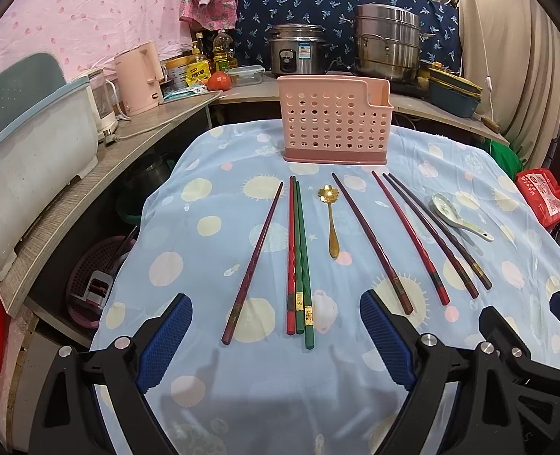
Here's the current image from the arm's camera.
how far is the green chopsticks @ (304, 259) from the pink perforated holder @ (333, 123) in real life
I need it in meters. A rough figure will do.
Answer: 0.22
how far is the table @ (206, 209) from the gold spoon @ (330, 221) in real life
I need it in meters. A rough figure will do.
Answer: 0.17
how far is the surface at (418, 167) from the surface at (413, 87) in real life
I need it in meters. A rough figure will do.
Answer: 0.58
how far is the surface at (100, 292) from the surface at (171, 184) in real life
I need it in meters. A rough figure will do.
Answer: 0.40
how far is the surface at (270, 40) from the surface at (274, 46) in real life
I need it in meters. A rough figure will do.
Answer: 0.05
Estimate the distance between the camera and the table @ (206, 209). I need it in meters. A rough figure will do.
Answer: 0.31
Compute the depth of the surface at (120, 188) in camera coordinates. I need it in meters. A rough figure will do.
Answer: 0.58
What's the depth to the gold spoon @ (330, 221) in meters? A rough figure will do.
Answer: 0.28
